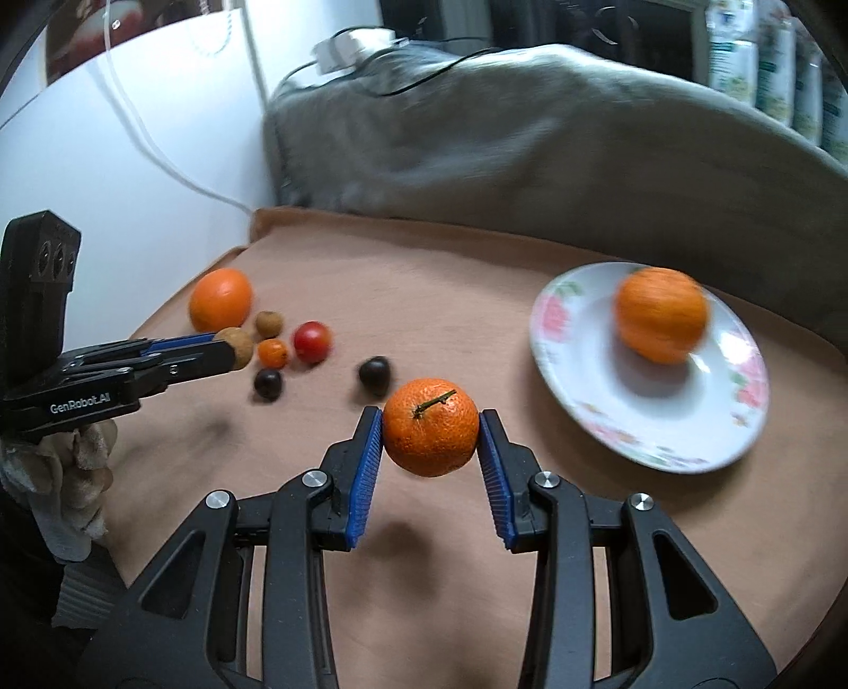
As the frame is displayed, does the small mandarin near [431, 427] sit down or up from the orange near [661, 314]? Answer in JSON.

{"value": "down"}

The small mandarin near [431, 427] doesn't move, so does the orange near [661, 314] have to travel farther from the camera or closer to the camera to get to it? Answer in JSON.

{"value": "closer"}

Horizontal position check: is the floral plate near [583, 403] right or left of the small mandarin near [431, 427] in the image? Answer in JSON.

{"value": "right"}

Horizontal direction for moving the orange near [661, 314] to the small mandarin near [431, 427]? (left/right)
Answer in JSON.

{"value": "left"}

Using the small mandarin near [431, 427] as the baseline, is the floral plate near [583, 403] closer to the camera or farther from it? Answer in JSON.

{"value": "farther"}

